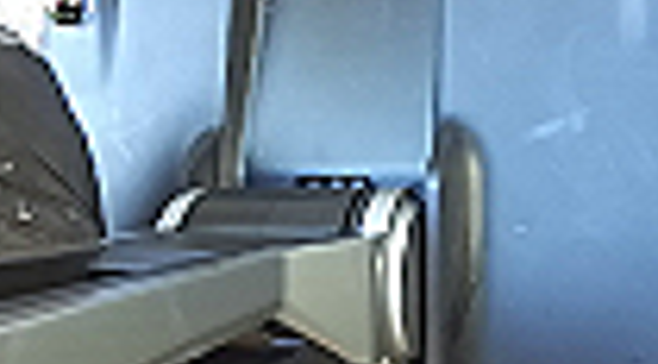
How much distance separates the camera from the surface at x=228, y=316 in millimetres? Use a full sentence. -> From where the picture was taken, the surface at x=228, y=316 is about 222 millimetres away.
the depth at the surface at x=153, y=197 in millimetres? Use a full sentence. -> Looking through the camera, the surface at x=153, y=197 is about 538 millimetres away.
Give me the range from the camera to the surface at x=604, y=260. Give it in millimetres. Use a full sentence. -> The distance from the camera to the surface at x=604, y=260 is 359 millimetres.
Which is farther out, the surface at x=322, y=178 or the surface at x=441, y=329? Use a full sentence. -> Seen from the camera, of the surface at x=322, y=178 and the surface at x=441, y=329 the further one is the surface at x=322, y=178.
